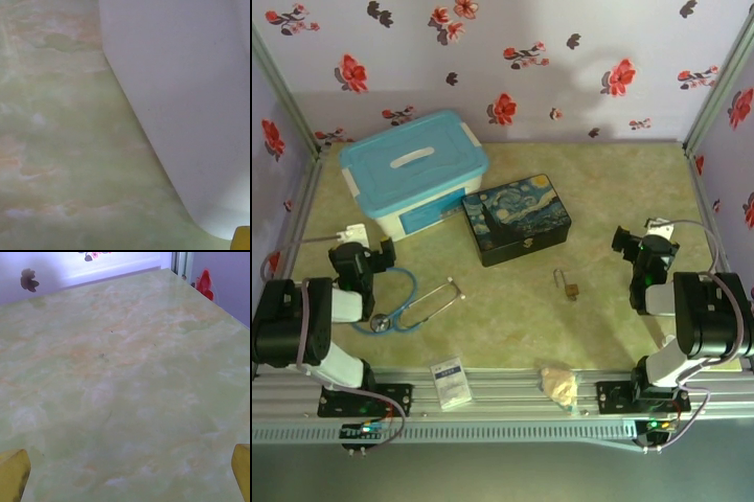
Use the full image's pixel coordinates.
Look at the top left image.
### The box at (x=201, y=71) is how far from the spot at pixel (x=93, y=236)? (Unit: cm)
9.8 centimetres

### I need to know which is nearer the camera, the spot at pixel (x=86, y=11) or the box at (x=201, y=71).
the box at (x=201, y=71)

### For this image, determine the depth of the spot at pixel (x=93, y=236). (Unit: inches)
5.7 inches

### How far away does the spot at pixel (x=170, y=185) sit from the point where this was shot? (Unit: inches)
6.6 inches

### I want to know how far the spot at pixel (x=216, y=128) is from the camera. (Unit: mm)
104 millimetres

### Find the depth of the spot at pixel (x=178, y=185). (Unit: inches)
6.1 inches

